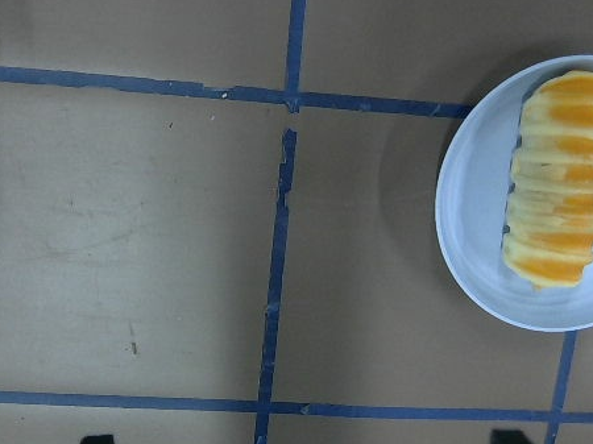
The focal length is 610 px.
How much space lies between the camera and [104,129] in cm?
41.7

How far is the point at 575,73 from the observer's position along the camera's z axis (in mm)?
432

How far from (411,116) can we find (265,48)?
0.12m

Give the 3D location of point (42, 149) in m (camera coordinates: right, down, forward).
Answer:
(-0.177, -0.051, 0.414)

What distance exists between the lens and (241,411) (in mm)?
476

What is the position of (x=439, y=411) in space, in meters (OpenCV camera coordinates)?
(0.115, 0.153, 0.501)

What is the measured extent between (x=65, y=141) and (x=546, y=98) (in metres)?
0.33

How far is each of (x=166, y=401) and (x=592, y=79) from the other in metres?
0.38

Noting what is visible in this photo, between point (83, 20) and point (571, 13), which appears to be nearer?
point (83, 20)

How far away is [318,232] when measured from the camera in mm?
455

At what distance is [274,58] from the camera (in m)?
0.42

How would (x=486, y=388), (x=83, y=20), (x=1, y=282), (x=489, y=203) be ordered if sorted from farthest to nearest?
(x=486, y=388) > (x=489, y=203) > (x=1, y=282) > (x=83, y=20)

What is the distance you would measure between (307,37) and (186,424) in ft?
1.00

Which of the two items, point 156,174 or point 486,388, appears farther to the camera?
point 486,388

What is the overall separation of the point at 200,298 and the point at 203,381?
0.221 feet

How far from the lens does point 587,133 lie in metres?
0.42

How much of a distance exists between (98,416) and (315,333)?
18.0 cm

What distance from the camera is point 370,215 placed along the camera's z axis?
45.8cm

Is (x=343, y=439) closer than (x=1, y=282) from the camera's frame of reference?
No

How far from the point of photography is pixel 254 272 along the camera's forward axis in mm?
454

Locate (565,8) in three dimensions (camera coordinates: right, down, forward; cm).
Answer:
(19.0, -15.1, 44.7)

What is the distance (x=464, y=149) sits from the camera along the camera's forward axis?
0.45 m

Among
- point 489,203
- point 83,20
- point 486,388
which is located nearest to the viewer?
point 83,20
